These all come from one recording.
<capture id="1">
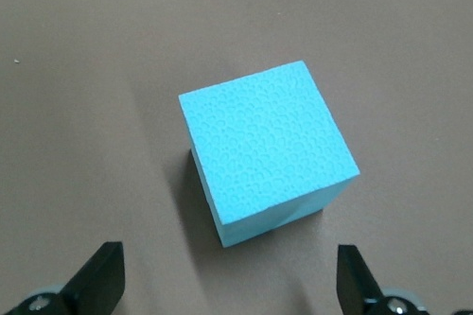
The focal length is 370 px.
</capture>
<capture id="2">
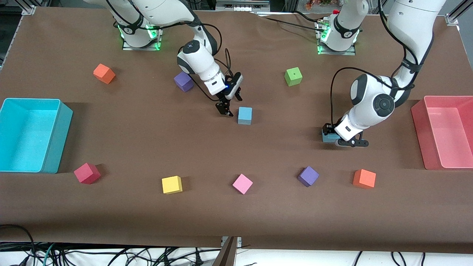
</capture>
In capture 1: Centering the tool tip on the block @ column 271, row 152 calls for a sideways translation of 16mm right.
